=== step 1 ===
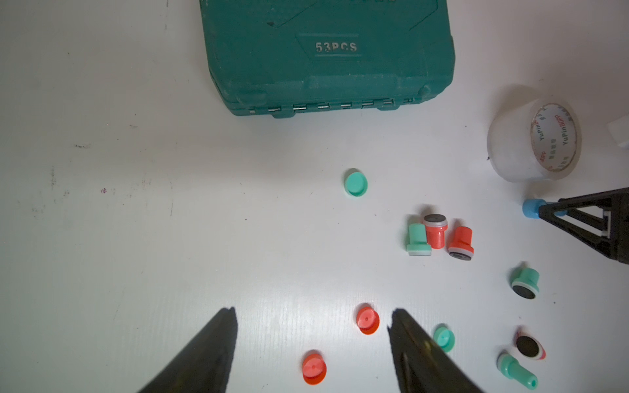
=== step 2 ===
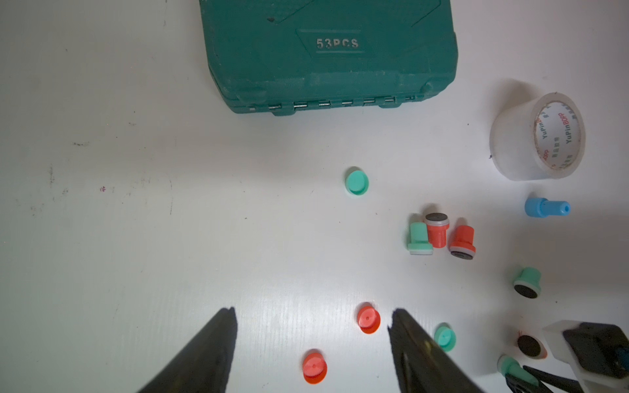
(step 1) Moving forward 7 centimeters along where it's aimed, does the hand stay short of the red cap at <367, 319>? yes
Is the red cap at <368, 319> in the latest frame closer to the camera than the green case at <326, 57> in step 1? no
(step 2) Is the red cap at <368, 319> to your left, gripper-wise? no
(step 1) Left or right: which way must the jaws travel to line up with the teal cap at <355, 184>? right
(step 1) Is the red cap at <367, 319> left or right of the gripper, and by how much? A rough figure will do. right by 6 centimeters
